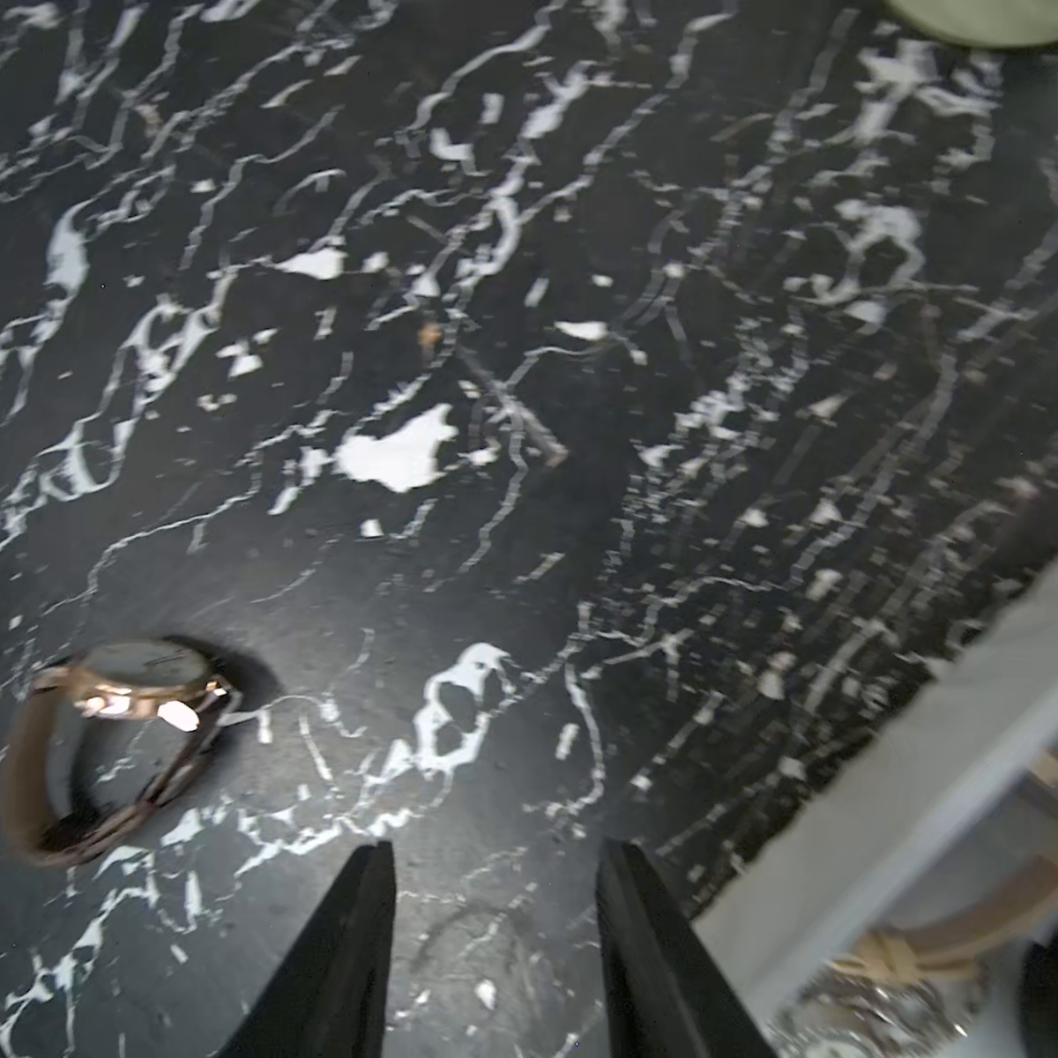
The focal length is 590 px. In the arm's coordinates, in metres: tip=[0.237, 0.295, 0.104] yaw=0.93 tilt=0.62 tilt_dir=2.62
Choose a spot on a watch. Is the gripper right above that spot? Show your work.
Watch: at (131, 677)
Spot straight below the gripper: (543, 755)
Offset right in the picture ≈ -0.121 m
Offset up in the picture ≈ 0.022 m
Picture right, in the arm's axes = (cos(yaw), sin(yaw)) = (cos(0.93), sin(0.93)) = (0.598, 0.802)
Picture up, in the arm's axes = (-sin(yaw), cos(yaw)) = (-0.802, 0.598)
Move = offset right × picture right + offset up × picture up = -0.121 × (0.598, 0.802) + 0.022 × (-0.802, 0.598) = (-0.090, -0.084) m
Goal = tip + move = (0.237, 0.295) + (-0.090, -0.084) = (0.147, 0.211) m
Length of the move = √((-0.090)² + (-0.084)²) = 0.123 m
Lined up (within 0.02 m)? 0.123 ≥ 0.02, so no
